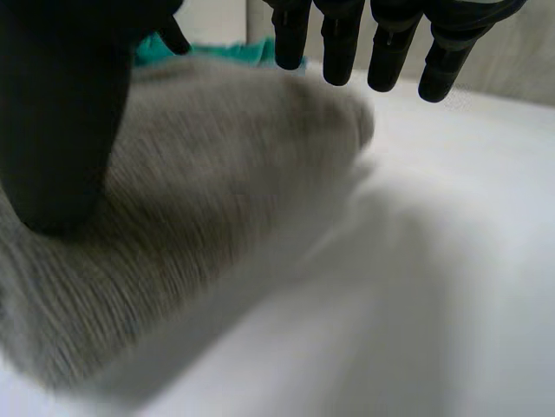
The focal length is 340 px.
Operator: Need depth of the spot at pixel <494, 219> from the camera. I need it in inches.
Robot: about 8.2 inches
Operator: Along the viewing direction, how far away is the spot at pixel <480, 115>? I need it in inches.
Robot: about 16.7 inches
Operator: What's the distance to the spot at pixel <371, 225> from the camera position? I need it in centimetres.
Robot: about 19.9 centimetres
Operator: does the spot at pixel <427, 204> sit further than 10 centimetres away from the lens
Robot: yep
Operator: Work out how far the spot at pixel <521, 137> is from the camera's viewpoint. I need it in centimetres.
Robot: about 34.9 centimetres
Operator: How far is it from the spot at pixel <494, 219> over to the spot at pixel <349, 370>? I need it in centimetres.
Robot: about 14.8 centimetres
